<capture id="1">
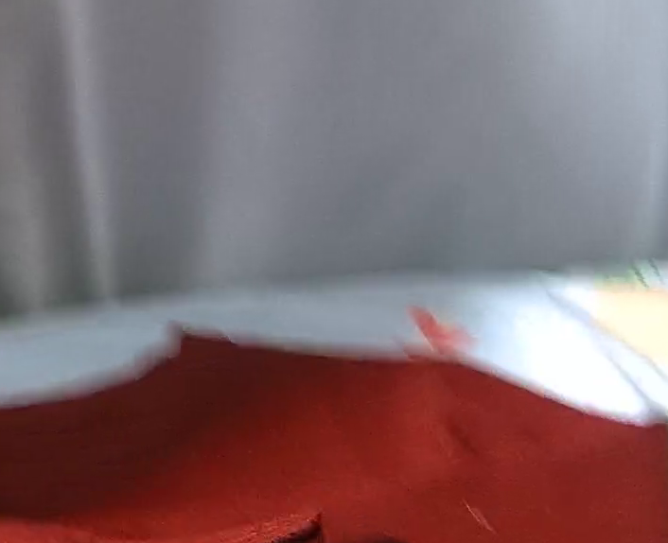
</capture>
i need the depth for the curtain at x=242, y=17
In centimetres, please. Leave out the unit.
36.2
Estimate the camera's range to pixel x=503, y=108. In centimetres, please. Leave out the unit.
40.1
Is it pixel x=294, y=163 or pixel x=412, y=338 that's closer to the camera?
pixel x=412, y=338
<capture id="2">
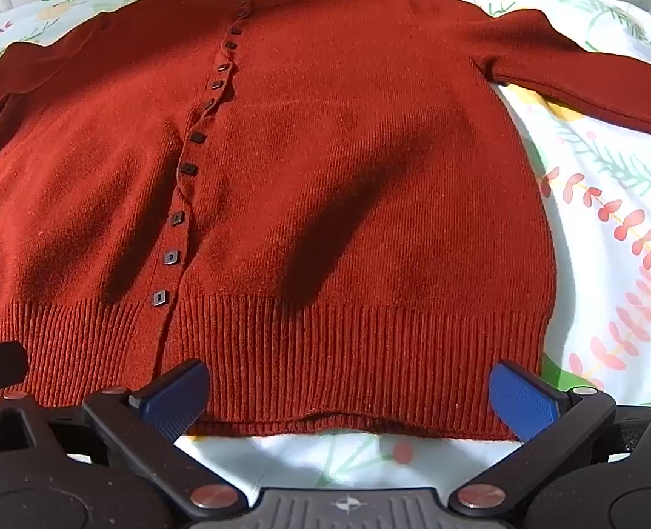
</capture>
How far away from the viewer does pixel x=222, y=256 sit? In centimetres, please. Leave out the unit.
26.9
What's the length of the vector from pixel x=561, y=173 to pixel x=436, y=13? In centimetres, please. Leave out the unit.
24.2
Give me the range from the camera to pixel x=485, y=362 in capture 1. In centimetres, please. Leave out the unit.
31.7
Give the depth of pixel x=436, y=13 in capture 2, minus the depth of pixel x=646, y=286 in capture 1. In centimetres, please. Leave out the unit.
7.3
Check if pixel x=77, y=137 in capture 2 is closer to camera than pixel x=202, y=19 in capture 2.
yep
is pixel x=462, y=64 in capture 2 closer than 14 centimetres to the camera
nope
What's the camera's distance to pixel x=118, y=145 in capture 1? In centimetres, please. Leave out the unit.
39.8
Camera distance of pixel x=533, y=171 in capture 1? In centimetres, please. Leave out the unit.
42.6
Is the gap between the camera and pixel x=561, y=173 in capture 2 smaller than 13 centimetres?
nope
